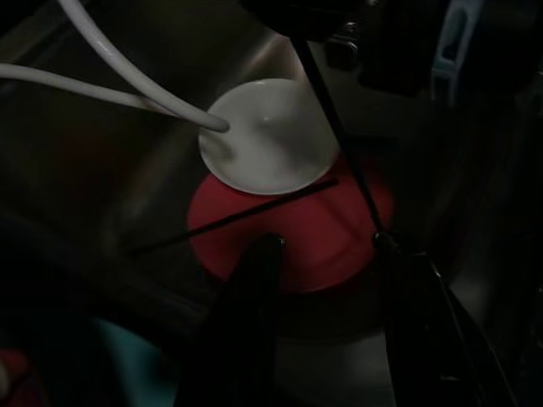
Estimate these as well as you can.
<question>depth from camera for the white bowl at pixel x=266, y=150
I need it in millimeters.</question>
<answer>Estimated at 459 millimeters.</answer>
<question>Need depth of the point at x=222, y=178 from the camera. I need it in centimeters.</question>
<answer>The point at x=222, y=178 sits about 43.2 centimeters away.</answer>
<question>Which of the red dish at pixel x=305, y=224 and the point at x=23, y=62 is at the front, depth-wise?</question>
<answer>The point at x=23, y=62 is the nearer one.</answer>
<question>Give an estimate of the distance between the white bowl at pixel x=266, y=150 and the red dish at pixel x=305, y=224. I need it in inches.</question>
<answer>About 3.9 inches.</answer>
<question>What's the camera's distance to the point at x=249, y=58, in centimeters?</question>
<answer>About 54.2 centimeters.</answer>
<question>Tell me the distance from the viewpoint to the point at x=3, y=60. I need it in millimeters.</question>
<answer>It's about 336 millimeters away.</answer>
